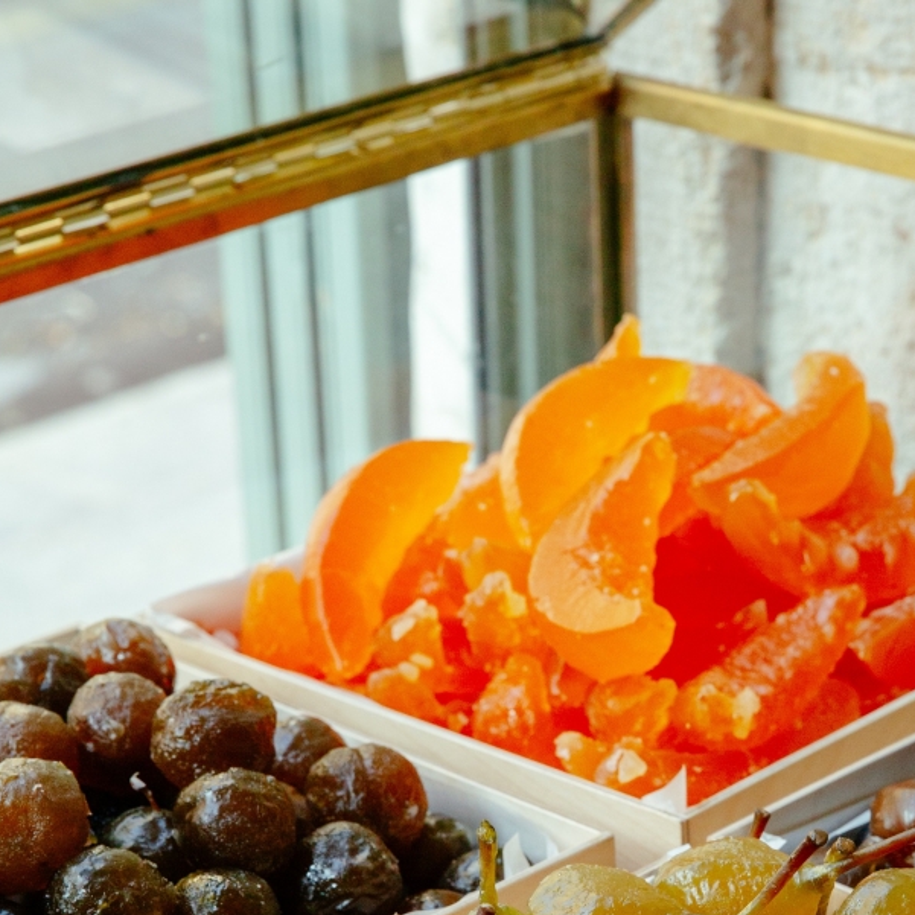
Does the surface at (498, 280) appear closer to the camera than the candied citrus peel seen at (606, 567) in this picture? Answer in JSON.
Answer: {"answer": false}
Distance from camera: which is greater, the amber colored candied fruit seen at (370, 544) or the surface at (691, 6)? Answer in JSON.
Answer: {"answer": "surface at (691, 6)"}
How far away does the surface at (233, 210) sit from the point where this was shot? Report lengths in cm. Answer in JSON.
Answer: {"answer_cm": 82.1}
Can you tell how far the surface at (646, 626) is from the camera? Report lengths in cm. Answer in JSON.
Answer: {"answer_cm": 75.9}
